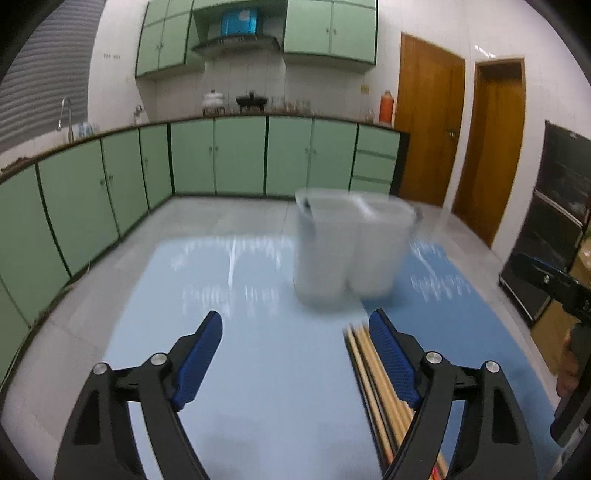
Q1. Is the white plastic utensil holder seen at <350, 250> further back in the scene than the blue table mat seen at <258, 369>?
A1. Yes

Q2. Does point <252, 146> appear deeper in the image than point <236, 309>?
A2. Yes

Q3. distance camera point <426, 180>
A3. It's 2.29 m away.

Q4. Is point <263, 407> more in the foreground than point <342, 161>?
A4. Yes

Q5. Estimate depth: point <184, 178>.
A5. I'd say 1.89 m.

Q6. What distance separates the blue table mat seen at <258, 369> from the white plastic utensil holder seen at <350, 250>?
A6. Roughly 0.16 m.

